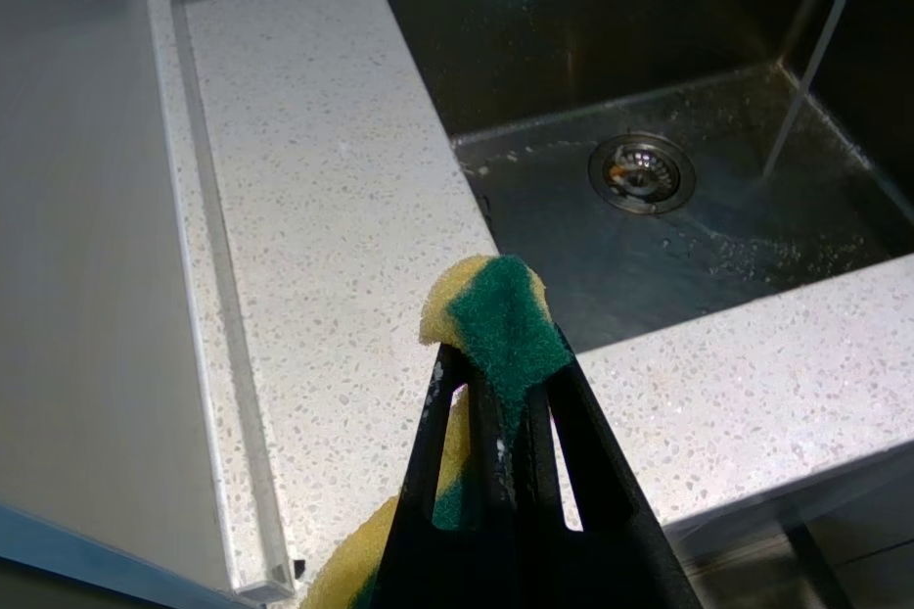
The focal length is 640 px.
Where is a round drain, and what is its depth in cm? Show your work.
Position in the image: (642, 174)
Edges: (589, 173), (694, 173)
Apparent span = 694 - 589 = 105 px
Physical span ≈ 11.4 cm
Distance from the camera = focal length × physical span / apparent span = 640 × 11.4 / 105 = 69.5 cm
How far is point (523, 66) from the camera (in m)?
0.66
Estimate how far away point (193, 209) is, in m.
0.35
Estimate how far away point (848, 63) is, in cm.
67.3
